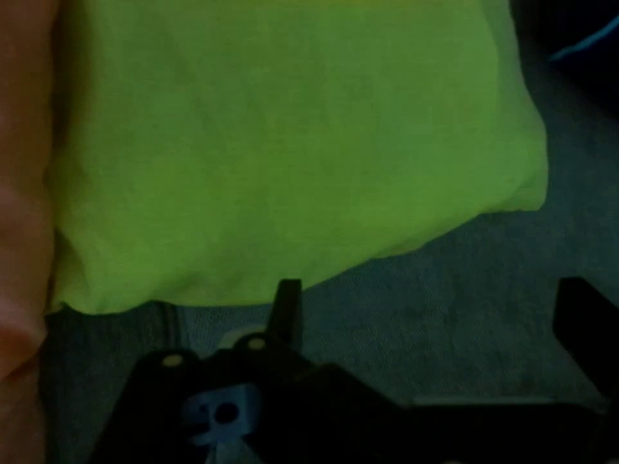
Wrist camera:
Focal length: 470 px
- Can you tell how far the point at <300, 266> is from the camera?
- 261 mm or so.
- depth of the point at <105, 292>
- I'd estimate 244 mm.
- Tell me how far into the scene the point at <369, 71> sits, measured from the camera.
- Its depth is about 235 mm.
- What is the distance between the camera and the point at <63, 113>?
- Approximately 231 mm.
- From this vantage point, how far off is the point at <314, 218>?
- Approximately 247 mm.
- What's the 3D distance the point at <310, 161> to the point at <105, 292>?
- My estimate is 122 mm.
- Compute the norm of the vector from the point at <300, 266> to the point at <369, 71>.
- Roughly 108 mm in a straight line.
